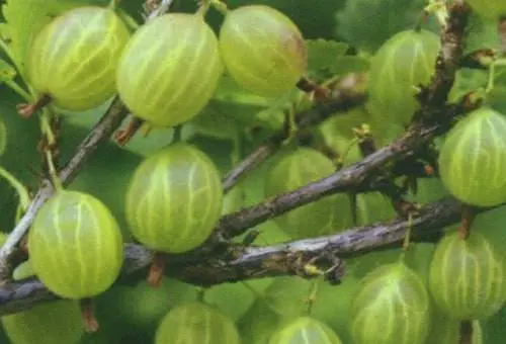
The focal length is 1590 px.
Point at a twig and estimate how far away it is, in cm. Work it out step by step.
Location: (335, 179)
Edge pixels: (212, 240), (465, 110)
Span in the image = sqrt((465 - 212)**2 + (240 - 110)**2) = 284 px
Real span ~ 5.4 cm
Depth = focal length * real span / span in the image = 1590 * 5.4 / 284 = 30.2 cm
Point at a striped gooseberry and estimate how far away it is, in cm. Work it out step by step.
Location: (170, 69)
Edge pixels: (142, 118), (200, 15)
Span in the image = sqrt((200 - 142)**2 + (118 - 15)**2) = 118 px
Real span ~ 2.1 cm
Depth = focal length * real span / span in the image = 1590 * 2.1 / 118 = 28.3 cm
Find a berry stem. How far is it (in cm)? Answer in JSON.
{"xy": [53, 172], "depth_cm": 29.4}
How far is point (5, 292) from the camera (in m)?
0.297
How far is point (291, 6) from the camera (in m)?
0.344
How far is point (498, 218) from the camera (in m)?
0.318
